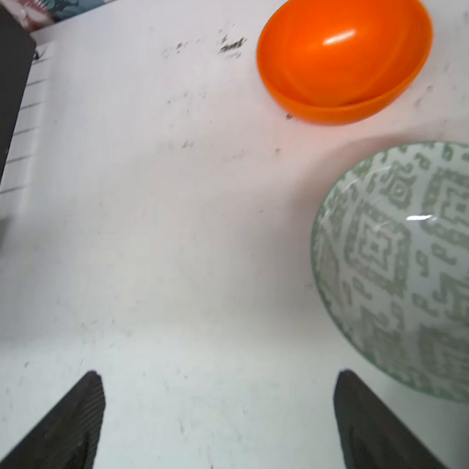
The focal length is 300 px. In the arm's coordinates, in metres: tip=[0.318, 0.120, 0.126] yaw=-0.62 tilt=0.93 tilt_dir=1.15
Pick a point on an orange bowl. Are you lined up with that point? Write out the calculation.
Orange bowl: pixel (346, 41)
Spot straight below the gripper: (267, 376)
Gap right in the picture ≈ 0.079 m
Gap up in the picture ≈ 0.220 m
Picture right, in the arm's axes = (cos(yaw), sin(yaw)) = (cos(-0.62), sin(-0.62)) = (0.814, -0.581)
Picture up, in the arm's axes = (-sin(yaw), cos(yaw)) = (0.581, 0.814)
Move = gap right × picture right + gap up × picture up = 0.079 × (0.814, -0.581) + 0.220 × (0.581, 0.814) = (0.192, 0.133) m
Target = tip + move = (0.318, 0.120) + (0.192, 0.133) = (0.510, 0.253) m
Distance to move = √(0.192² + 0.133²) = 0.234 m
Lined up (within 0.02 m)? 0.234 ≥ 0.02, so no
